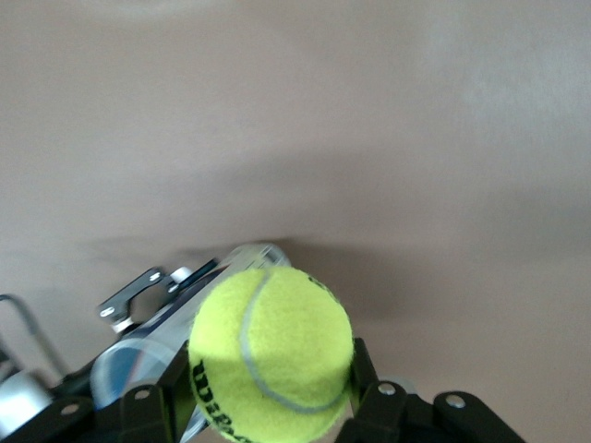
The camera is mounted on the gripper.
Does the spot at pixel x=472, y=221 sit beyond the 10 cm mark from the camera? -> Yes
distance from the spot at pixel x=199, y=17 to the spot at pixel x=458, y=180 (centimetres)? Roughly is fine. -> 30 cm
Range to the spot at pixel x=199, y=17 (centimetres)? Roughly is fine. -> 36 cm
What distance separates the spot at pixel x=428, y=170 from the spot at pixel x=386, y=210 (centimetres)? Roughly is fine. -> 6 cm
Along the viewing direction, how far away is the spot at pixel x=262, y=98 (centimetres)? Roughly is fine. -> 36 cm
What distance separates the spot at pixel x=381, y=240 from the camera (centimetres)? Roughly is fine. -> 36 cm
